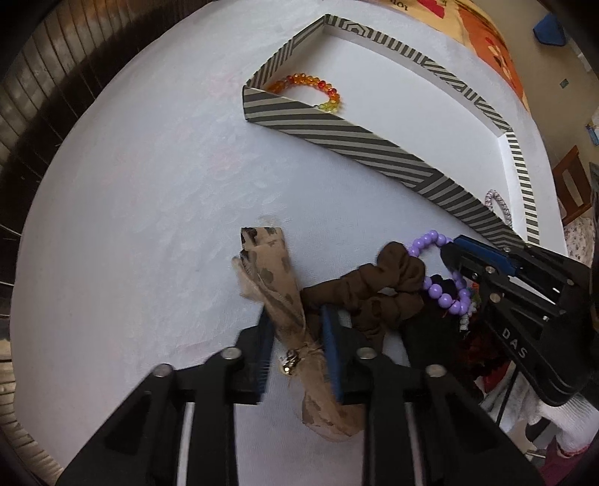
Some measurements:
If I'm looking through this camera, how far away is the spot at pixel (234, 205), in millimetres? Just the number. 140
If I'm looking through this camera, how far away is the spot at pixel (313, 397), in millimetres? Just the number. 97
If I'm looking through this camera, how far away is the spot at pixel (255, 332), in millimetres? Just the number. 94
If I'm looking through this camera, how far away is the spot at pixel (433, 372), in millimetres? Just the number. 63
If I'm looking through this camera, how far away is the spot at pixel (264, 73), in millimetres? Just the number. 138
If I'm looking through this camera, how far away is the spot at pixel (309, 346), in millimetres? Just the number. 107
